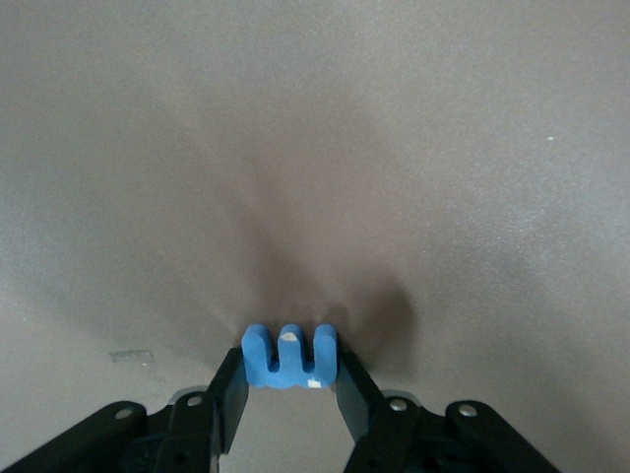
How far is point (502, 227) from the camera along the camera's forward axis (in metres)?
0.129

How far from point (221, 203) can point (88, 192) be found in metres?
0.051

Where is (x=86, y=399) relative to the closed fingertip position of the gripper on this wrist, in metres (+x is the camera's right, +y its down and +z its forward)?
(-0.092, 0.008, 0.002)

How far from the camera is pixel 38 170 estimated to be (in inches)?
5.51

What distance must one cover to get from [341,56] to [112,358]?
0.148m

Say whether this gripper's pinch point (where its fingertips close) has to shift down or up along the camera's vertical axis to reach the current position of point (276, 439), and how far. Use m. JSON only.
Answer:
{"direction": "down", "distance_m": 0.023}

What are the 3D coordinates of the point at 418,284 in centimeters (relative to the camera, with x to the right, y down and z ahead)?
(3.6, 1.6, 13.7)

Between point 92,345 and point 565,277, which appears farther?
point 92,345

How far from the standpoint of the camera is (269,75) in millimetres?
123

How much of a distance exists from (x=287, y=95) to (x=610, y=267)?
0.405ft

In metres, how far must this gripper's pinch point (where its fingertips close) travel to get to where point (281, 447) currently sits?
0.027

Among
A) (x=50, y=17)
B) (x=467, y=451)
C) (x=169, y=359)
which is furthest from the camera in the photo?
(x=169, y=359)

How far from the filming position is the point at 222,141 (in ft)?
0.428

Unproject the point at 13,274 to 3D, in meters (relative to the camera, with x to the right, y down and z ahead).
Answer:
(-0.123, 0.014, 0.153)

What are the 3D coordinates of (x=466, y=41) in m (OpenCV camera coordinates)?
(0.045, -0.060, 0.115)

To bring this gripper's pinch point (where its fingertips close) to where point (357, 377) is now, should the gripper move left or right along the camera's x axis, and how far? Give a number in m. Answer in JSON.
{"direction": "right", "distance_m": 0.024}

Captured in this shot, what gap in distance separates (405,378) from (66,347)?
0.141 m

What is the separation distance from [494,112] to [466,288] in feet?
0.196

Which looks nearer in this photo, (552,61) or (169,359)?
(552,61)

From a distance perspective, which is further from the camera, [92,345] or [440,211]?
[92,345]

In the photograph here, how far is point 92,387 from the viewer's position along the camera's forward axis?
0.164 meters

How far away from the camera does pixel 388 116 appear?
12.3 cm

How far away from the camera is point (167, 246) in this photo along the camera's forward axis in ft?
0.470

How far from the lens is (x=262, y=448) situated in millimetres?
164

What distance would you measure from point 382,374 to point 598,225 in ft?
0.303

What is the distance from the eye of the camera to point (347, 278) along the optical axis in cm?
13.9

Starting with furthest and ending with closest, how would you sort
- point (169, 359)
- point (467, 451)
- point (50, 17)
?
1. point (169, 359)
2. point (50, 17)
3. point (467, 451)
